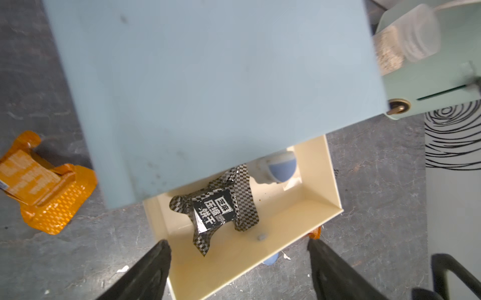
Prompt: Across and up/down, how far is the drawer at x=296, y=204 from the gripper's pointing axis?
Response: 0.069m right; 0.056m down.

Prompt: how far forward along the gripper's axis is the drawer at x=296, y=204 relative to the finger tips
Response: 0.090m.

